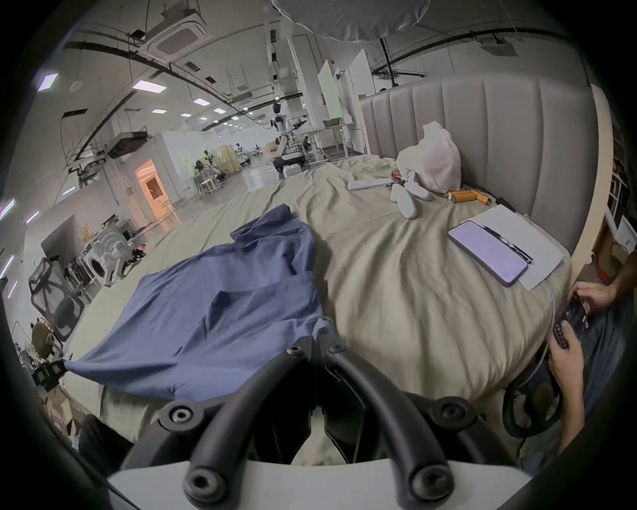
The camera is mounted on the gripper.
Question: Locate the shirt with one point. Answer in JSON.
Answer: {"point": [214, 303]}

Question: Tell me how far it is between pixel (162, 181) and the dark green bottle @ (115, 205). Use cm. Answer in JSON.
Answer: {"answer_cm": null}

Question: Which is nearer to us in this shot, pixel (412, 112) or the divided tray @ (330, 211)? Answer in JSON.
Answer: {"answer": null}

